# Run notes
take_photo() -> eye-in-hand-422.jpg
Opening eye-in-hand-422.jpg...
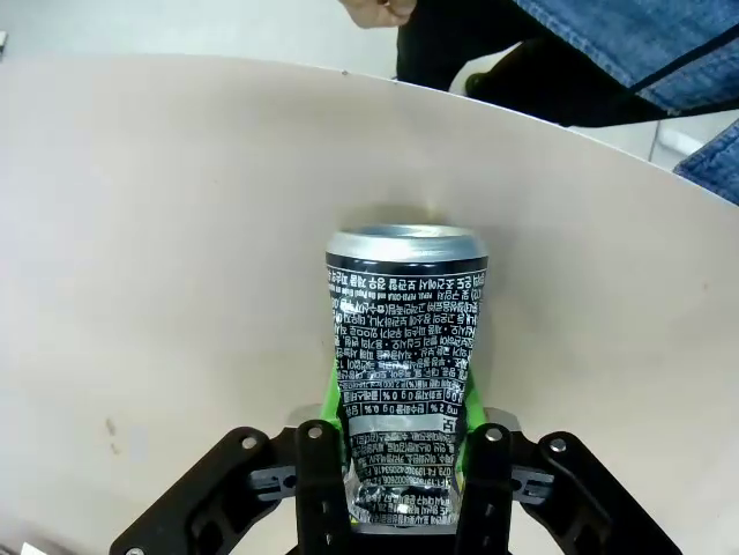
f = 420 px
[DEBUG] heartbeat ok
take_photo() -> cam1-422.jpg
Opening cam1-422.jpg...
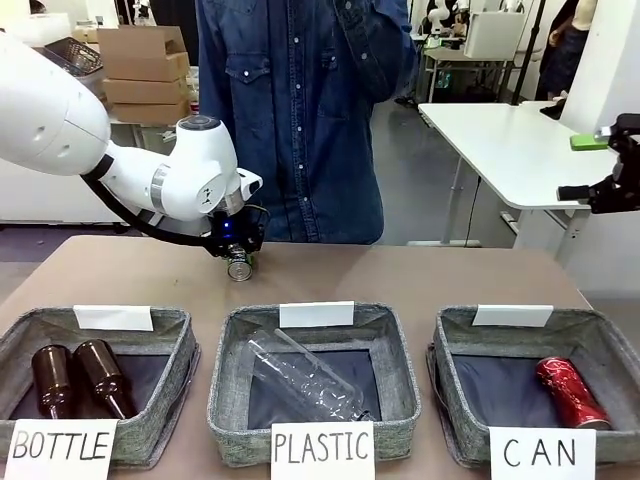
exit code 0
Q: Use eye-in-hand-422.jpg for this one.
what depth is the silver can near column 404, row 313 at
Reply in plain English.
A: 0.114 m or so.
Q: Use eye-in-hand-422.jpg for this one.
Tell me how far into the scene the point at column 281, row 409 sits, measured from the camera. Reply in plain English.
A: 0.177 m from the camera.
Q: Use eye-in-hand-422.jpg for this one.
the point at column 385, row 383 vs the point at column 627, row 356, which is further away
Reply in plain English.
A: It's the point at column 627, row 356.
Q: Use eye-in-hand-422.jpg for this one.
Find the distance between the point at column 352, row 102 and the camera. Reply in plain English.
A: The point at column 352, row 102 sits about 0.141 m away.
